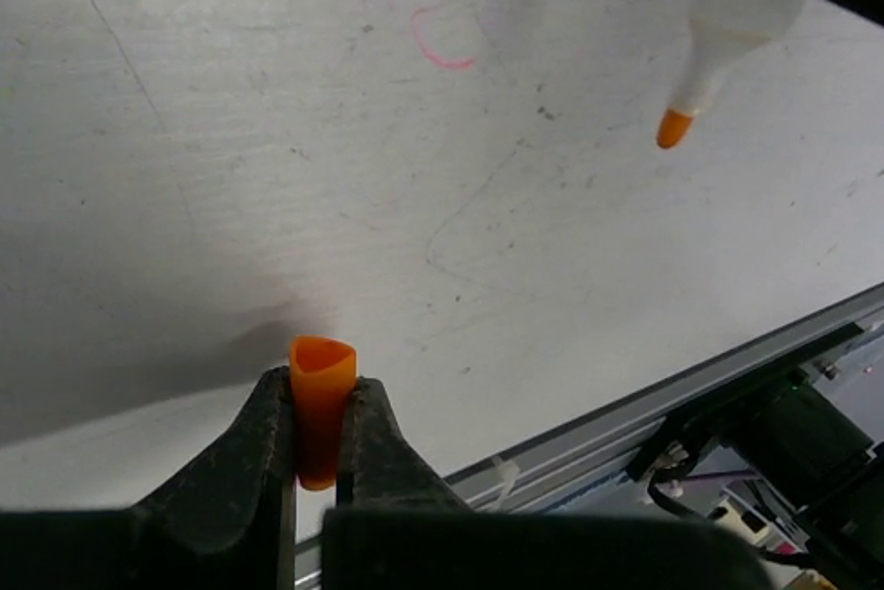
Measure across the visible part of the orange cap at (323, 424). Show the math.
Actual span: about 3.1 cm
Endpoints: (323, 337), (323, 489)
Apparent span = 489 - 337 = 152 px
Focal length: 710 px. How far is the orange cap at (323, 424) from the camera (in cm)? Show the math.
Distance from the camera = focal length * actual span / apparent span = 710 * 3.1 / 152 = 14.5 cm
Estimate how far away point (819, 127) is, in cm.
21.6
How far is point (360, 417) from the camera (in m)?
0.12
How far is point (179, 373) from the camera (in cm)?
14.0
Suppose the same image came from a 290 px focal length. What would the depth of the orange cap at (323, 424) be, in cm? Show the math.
Distance from the camera = focal length * actual span / apparent span = 290 * 3.1 / 152 = 5.9 cm
